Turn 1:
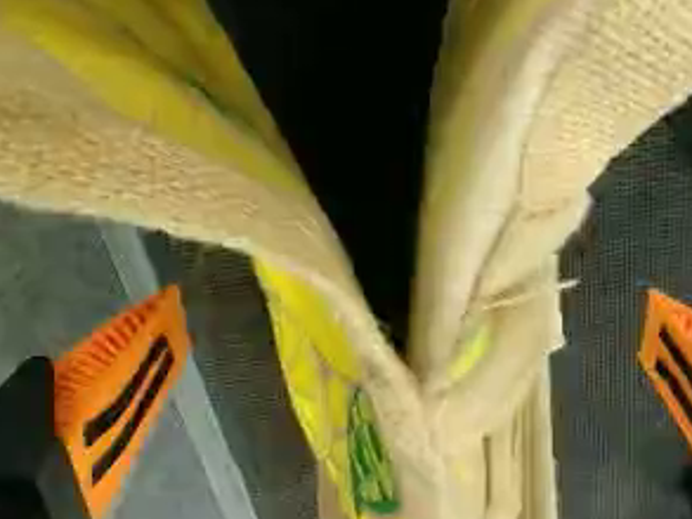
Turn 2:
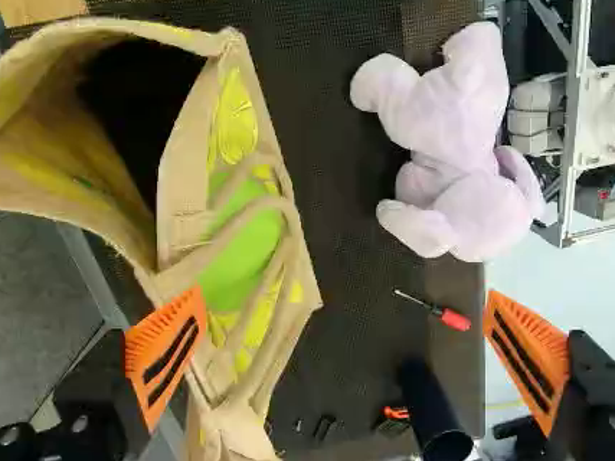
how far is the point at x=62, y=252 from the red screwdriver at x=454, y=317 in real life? 63.7 centimeters
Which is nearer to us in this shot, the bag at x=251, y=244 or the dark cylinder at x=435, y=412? the bag
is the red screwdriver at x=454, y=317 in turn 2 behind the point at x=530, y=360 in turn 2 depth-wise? yes
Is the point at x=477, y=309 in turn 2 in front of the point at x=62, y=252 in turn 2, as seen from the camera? no
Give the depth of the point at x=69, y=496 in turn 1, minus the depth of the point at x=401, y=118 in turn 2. -27.6 centimeters
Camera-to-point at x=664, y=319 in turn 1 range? 16.0 centimeters
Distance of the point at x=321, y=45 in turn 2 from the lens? 46.1 centimeters
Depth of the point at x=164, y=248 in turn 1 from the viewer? 47.1 centimeters
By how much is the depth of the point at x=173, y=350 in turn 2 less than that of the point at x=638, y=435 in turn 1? 40.1 centimeters
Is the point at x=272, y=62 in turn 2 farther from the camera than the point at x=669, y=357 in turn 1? yes
